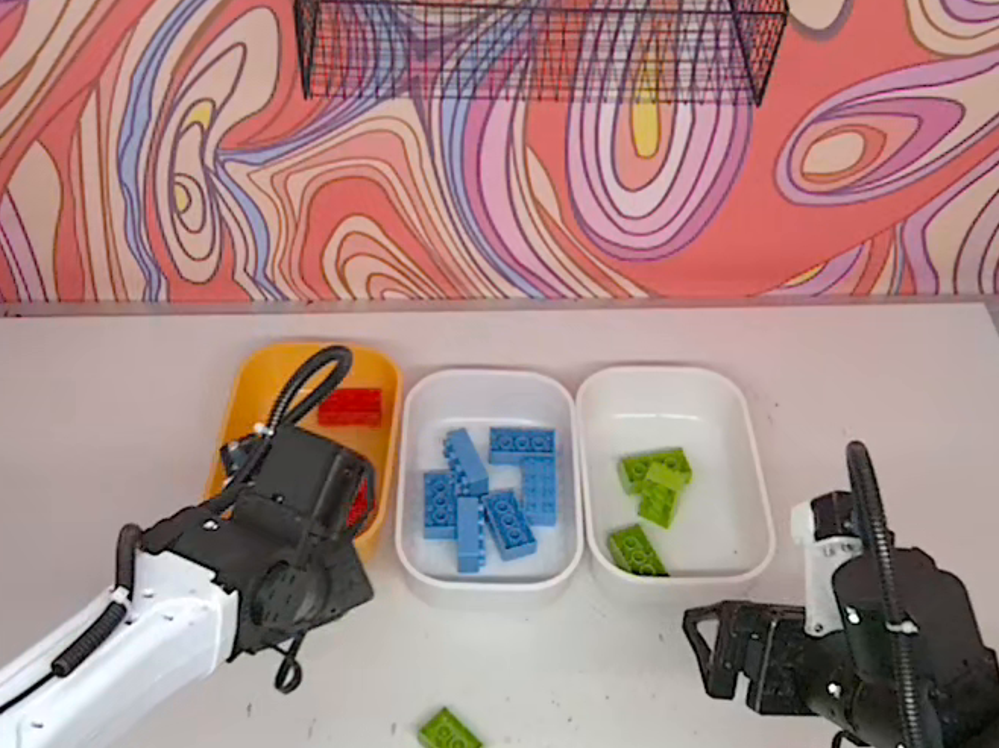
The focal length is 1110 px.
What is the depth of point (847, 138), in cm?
114.6
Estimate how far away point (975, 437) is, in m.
1.141
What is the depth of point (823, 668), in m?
0.692
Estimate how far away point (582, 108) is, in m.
1.116
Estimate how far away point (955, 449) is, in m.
1.132
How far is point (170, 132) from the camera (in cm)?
112.2
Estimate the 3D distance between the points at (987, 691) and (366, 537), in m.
0.520
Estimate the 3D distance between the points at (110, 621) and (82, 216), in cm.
75.6
